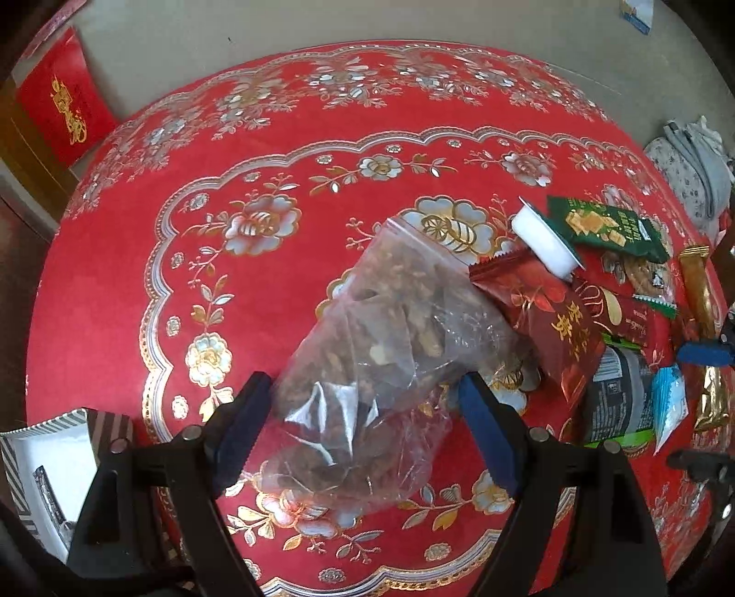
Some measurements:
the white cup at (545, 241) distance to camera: 4.7in
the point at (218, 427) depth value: 2.9in
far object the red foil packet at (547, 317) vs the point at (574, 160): the point at (574, 160)
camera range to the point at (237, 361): 4.9in
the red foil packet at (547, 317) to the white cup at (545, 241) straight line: 1.6in
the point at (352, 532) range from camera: 3.7in
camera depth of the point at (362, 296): 4.3in
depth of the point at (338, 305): 4.4in
